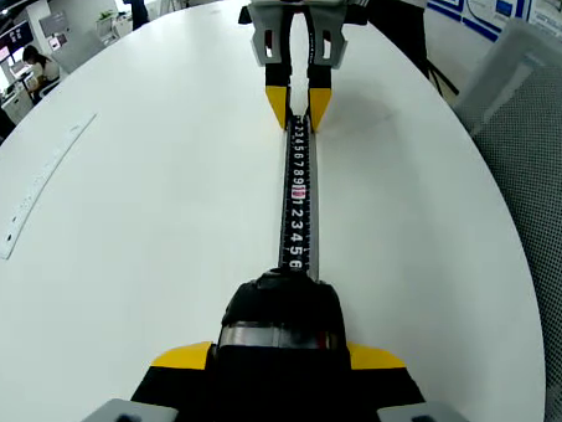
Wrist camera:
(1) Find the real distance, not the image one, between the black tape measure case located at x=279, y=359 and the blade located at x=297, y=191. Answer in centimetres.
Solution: 15.0 centimetres
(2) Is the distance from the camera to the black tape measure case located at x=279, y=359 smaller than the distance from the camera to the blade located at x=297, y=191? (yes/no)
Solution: yes
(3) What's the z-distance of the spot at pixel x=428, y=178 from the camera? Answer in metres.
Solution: 0.214 metres
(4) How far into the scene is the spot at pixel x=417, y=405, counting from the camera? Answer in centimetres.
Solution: 5.2 centimetres
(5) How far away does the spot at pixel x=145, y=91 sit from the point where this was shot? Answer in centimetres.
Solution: 38.4 centimetres
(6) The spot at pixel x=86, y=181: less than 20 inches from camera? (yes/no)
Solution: yes
